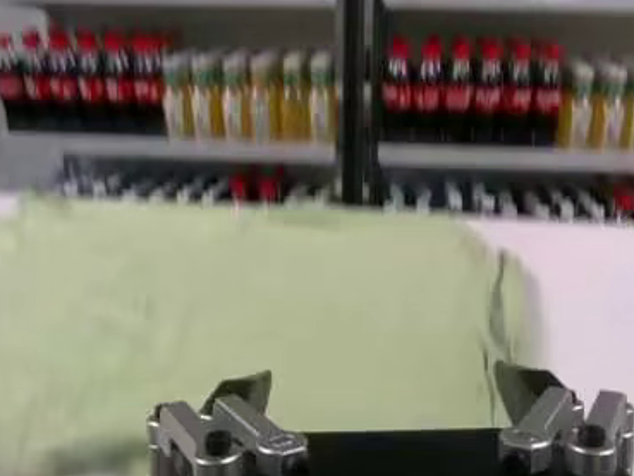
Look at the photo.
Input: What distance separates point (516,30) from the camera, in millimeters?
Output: About 1289 mm
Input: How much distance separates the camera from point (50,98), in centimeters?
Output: About 142.2 cm
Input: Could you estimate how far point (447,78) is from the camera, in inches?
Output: About 50.1 in
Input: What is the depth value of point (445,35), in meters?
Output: About 1.314 m
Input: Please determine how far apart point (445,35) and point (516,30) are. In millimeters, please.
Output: About 162 mm
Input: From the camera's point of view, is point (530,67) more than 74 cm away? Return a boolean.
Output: True
